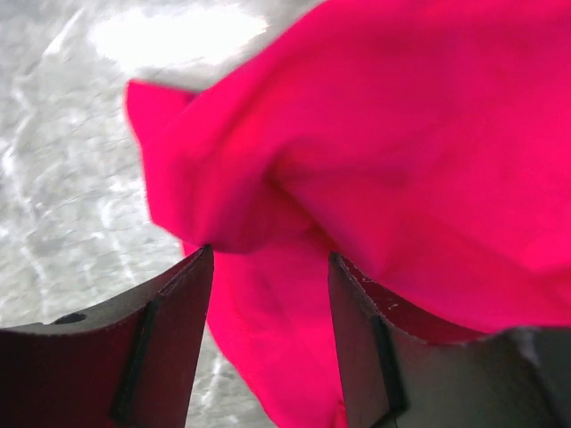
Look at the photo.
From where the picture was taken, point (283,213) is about 16.3 cm away.
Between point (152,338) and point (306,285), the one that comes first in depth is point (152,338).
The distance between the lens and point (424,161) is 16.1 cm.
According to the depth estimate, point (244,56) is 14.6 cm from the camera.
